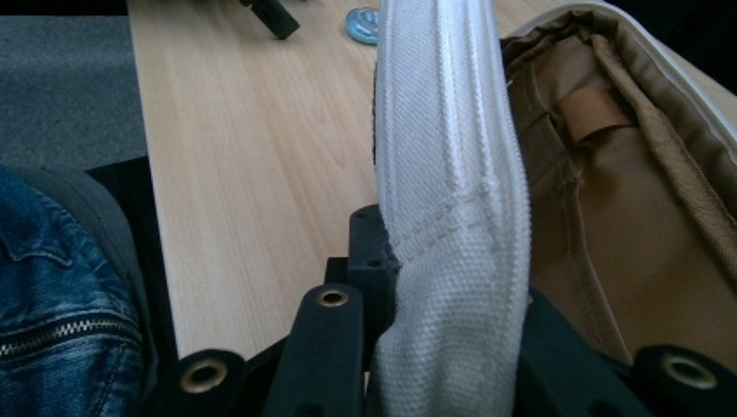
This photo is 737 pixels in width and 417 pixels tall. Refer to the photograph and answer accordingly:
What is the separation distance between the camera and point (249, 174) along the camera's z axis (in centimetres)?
25.7

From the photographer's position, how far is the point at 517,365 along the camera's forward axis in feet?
0.191

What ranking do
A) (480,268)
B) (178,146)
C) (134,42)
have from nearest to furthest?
(480,268)
(178,146)
(134,42)

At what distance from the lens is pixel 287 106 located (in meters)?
0.302

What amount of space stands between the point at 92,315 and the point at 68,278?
0.028 m

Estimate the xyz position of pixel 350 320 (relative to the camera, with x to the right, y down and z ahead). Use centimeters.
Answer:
(-0.3, 2.0, 6.8)

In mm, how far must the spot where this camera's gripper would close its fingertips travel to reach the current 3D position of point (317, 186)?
155

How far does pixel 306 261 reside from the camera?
226 millimetres

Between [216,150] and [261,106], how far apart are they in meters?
0.056

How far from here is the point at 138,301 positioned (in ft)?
0.839

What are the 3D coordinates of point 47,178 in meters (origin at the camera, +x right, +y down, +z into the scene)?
(-0.254, -0.024, 0.298)

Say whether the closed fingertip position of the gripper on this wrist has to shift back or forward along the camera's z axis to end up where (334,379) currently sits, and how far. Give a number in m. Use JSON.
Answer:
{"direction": "back", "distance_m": 0.058}

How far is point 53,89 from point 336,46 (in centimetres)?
141.0

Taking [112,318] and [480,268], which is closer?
[480,268]

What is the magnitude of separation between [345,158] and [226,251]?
0.107 m

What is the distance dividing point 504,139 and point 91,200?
33.6cm

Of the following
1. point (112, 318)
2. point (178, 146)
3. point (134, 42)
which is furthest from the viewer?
point (134, 42)

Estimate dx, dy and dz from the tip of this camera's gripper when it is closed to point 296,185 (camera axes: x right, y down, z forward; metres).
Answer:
(-0.058, -0.022, 0.146)

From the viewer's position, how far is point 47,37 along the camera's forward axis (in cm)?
142.7

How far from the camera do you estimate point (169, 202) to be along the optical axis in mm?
236

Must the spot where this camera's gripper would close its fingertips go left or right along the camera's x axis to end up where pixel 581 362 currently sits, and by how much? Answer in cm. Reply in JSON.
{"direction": "right", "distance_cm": 2.3}

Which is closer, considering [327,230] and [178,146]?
[327,230]

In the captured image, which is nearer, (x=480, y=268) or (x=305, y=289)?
(x=480, y=268)

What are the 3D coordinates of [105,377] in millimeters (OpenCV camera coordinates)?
(-137, 89, 196)

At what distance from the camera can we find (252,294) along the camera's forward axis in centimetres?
21.0

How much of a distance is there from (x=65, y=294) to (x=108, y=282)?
28 millimetres

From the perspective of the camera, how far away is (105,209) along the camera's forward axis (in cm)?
29.6
